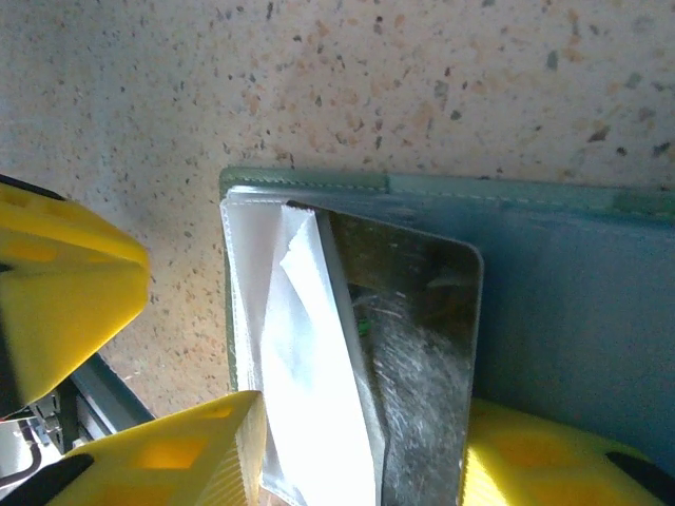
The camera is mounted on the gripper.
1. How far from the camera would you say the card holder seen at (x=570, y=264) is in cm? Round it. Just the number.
7
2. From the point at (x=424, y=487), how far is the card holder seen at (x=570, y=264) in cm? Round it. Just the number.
5
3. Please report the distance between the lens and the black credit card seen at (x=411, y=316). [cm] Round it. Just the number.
8
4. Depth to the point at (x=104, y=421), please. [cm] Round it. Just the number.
26
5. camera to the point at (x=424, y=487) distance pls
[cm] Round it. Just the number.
8
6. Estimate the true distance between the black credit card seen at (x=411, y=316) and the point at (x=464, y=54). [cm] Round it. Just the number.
5
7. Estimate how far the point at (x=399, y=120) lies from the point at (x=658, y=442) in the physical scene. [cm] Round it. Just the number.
8
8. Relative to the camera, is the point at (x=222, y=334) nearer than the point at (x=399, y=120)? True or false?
False
